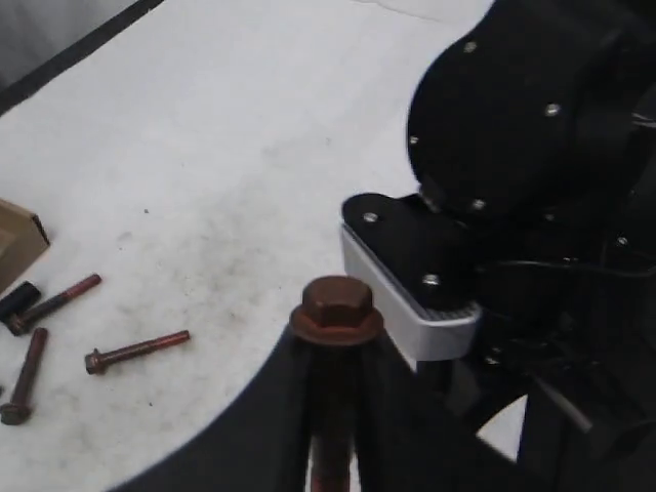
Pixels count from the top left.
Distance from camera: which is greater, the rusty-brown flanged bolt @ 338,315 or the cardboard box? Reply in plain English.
The cardboard box.

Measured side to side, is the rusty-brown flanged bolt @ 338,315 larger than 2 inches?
no

